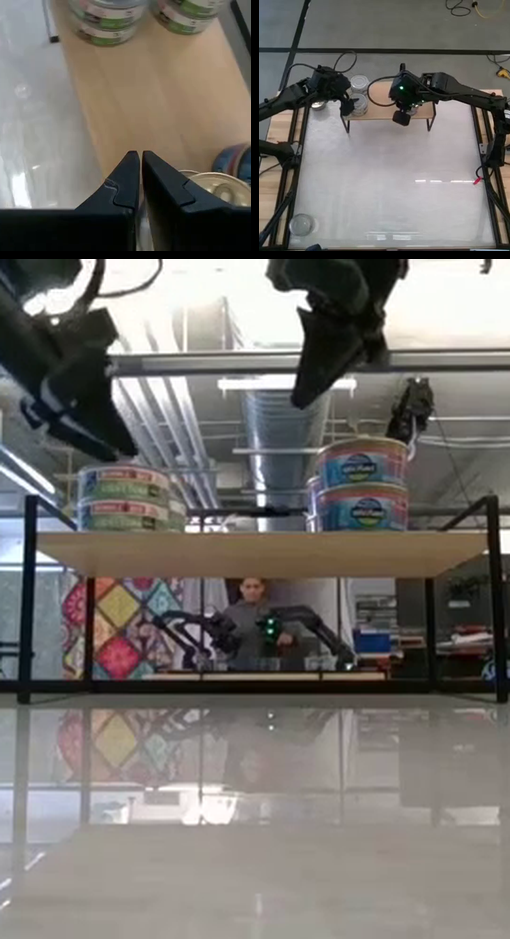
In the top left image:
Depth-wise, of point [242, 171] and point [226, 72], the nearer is point [242, 171].
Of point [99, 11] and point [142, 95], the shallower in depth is point [99, 11].
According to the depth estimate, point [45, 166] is 13.7 in from the camera.
